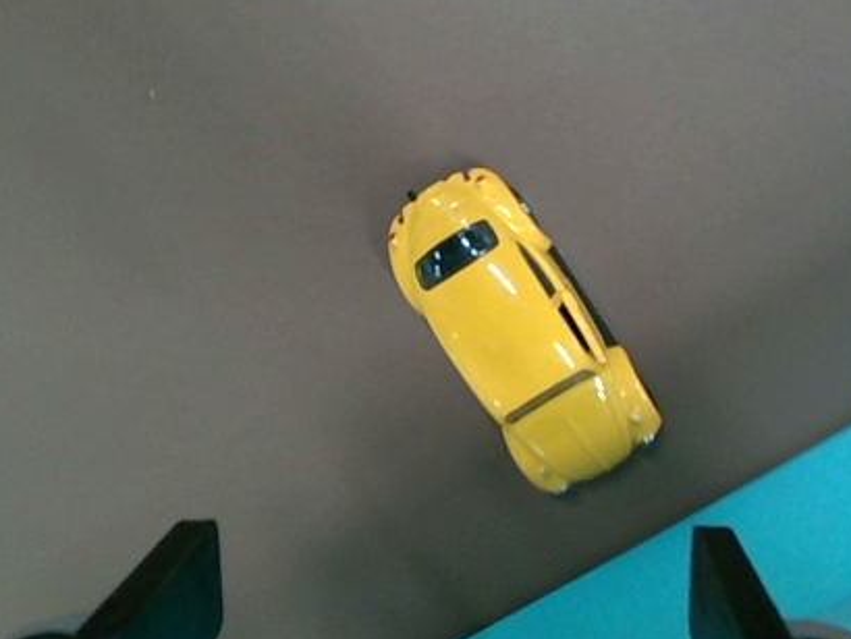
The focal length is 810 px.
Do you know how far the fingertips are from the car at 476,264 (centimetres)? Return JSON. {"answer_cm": 8.8}
